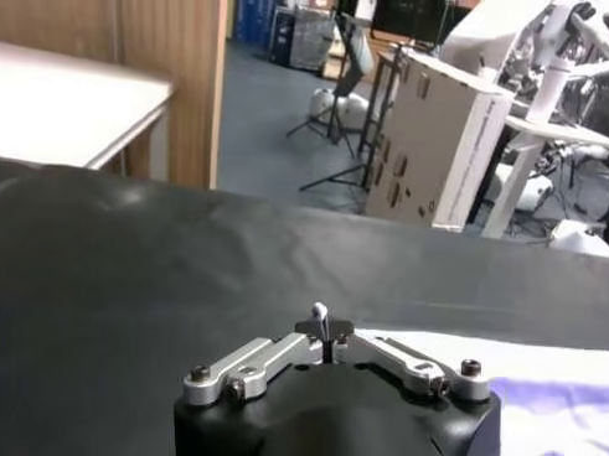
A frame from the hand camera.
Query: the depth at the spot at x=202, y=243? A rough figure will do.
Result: 40 cm
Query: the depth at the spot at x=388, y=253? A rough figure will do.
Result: 45 cm
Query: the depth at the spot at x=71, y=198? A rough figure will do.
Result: 42 cm
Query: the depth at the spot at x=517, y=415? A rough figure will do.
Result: 29 cm
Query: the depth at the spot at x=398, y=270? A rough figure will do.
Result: 42 cm
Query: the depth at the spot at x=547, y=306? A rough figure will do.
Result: 42 cm
